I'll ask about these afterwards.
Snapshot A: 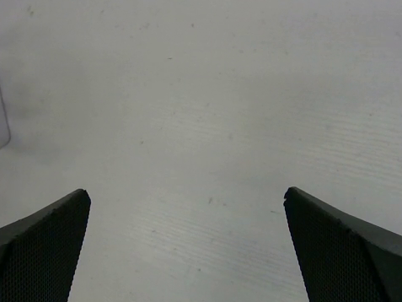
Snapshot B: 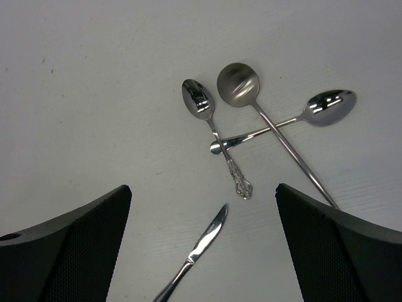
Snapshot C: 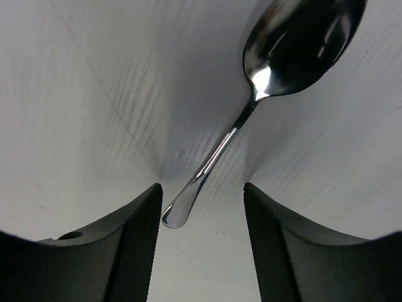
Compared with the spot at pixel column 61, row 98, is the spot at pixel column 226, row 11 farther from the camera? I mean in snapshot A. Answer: Nope.
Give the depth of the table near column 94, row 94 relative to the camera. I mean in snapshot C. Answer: Around 12.1 centimeters.
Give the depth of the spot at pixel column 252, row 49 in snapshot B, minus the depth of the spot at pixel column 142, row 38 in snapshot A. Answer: -8.0 centimeters.
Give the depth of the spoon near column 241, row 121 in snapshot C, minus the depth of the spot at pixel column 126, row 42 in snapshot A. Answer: -26.1 centimeters.
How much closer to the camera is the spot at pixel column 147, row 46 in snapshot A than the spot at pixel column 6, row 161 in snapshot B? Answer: 6.5 centimeters.
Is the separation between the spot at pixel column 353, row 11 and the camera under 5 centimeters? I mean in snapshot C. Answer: Nope.
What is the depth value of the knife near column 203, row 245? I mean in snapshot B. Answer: Around 32.4 centimeters.
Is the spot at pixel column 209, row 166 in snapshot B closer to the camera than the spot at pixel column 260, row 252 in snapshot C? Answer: Nope.
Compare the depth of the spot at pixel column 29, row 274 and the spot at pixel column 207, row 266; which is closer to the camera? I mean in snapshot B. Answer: The spot at pixel column 29, row 274.
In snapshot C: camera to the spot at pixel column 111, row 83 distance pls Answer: Around 11.7 centimeters.
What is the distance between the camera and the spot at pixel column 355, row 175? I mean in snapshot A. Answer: Around 27.6 centimeters.
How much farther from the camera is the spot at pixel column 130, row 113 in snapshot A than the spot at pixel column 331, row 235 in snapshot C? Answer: 30.3 centimeters.
